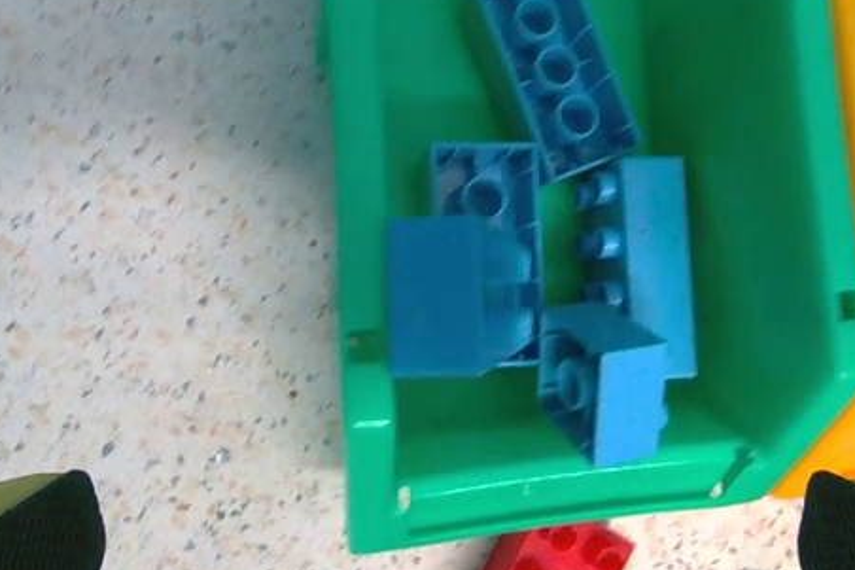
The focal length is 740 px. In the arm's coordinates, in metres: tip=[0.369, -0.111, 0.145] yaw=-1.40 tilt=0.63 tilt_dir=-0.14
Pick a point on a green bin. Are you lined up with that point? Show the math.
Green bin: at (347, 171)
Spot straight below the gripper: (389, 446)
Error right in the picture ~ -0.010 m
Error up in the picture ~ 0.056 m
Picture right, in the arm's axes = (cos(yaw), sin(yaw)) = (cos(-1.40), sin(-1.40)) = (0.170, -0.985)
Picture up, in the arm's axes = (-sin(yaw), cos(yaw)) = (0.985, 0.170)
Move = error right * picture right + error up * picture up = -0.010 * (0.170, -0.985) + 0.056 * (0.985, 0.170) = (0.053, 0.019) m
Target = tip + move = (0.369, -0.111) + (0.053, 0.019) = (0.422, -0.092) m
Length of the move = sqrt(0.053**2 + 0.019**2) = 0.056 m
Lined up (within 0.02 m)? 0.056 >= 0.02, so no
